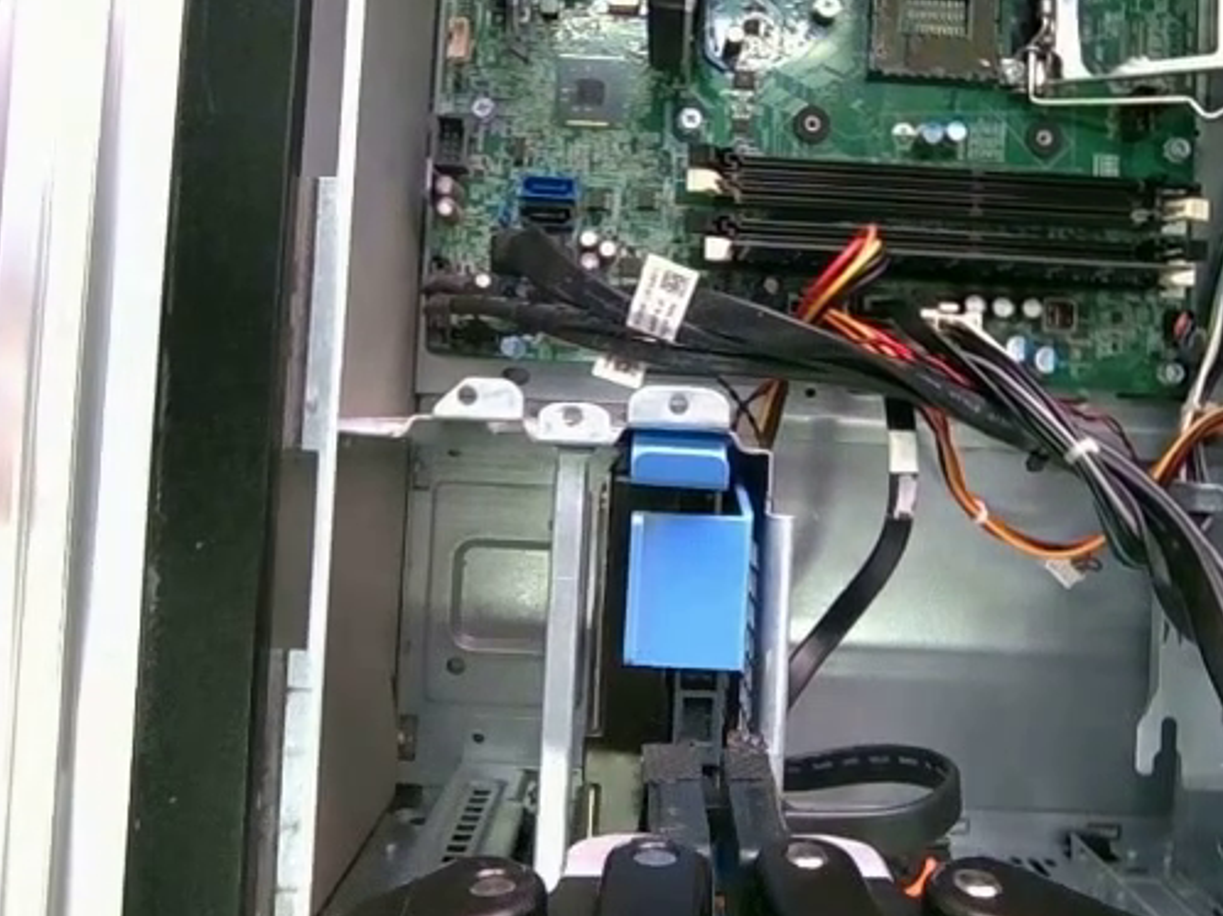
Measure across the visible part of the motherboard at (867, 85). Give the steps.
Real size ~ 22.8 cm
Endpoints: (438, 80), (1160, 89)
Size in the image = sqrt((1160 - 438)**2 + (89 - 80)**2) = 722 px
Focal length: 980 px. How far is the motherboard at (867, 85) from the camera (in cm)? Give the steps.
Depth = focal length * real size / size in the image = 980 * 22.8 / 722 = 30.9 cm
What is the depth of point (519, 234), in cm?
26.4
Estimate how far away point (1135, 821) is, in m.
0.320
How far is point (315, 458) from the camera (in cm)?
15.6
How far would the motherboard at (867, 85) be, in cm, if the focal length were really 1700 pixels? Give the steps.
Depth = focal length * real size / size in the image = 1700 * 22.8 / 722 = 53.7 cm
